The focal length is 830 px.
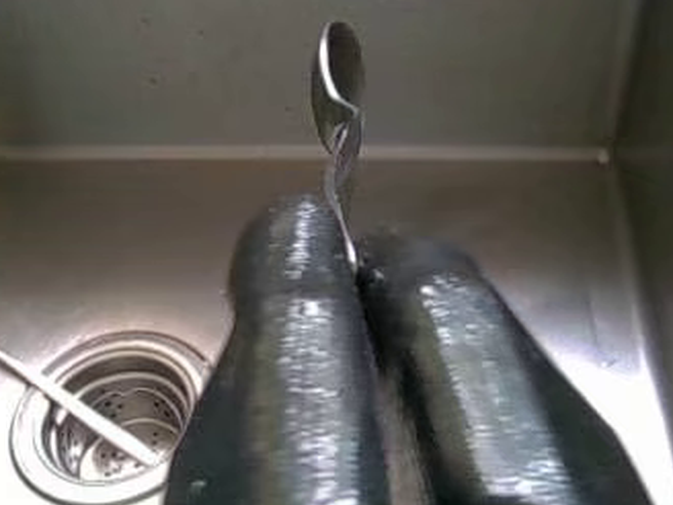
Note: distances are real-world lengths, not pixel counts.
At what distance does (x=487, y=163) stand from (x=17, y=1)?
302 millimetres

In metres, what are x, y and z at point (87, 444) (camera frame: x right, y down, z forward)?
(-0.128, 0.098, 0.409)

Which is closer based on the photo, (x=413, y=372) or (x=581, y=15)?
(x=413, y=372)

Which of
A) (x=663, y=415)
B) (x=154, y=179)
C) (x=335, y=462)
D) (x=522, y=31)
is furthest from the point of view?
(x=154, y=179)

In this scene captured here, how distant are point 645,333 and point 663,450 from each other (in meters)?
0.065

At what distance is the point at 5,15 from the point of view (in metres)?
0.490

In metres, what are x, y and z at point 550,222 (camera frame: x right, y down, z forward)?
(0.125, -0.018, 0.493)

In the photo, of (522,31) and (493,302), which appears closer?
(493,302)

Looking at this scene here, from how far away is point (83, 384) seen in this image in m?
0.432

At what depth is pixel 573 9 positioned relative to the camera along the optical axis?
0.440 meters

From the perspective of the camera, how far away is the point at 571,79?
0.468 meters

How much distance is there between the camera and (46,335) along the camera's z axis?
0.459 m

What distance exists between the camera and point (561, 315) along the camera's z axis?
0.439 meters

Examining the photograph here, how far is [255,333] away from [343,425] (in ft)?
0.040

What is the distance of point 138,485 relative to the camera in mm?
379

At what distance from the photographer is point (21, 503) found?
14.89 inches

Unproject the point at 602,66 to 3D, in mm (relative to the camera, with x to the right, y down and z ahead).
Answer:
(144, -102, 461)

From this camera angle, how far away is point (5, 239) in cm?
51.5

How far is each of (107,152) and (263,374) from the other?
1.701 feet

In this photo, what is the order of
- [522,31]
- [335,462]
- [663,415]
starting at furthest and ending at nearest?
[522,31], [663,415], [335,462]

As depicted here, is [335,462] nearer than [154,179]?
Yes

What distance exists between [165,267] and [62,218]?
0.087 meters

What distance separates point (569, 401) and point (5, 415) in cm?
41.1
